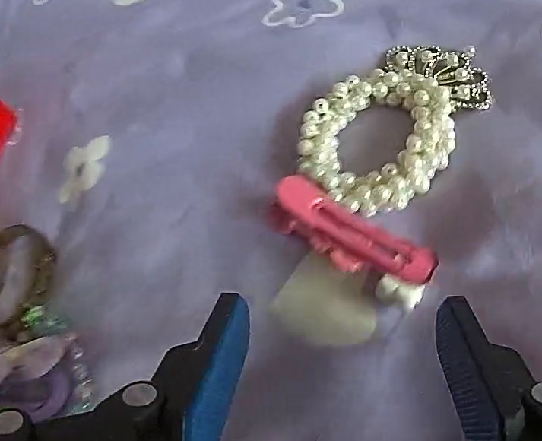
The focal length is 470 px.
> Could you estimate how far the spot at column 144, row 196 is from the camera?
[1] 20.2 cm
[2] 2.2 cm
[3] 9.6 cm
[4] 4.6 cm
[1] 20.2 cm
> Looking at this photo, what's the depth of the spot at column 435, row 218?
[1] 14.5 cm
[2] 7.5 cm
[1] 14.5 cm
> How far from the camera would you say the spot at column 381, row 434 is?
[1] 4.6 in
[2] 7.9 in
[1] 4.6 in
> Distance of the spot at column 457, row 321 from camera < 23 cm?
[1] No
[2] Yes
[2] Yes
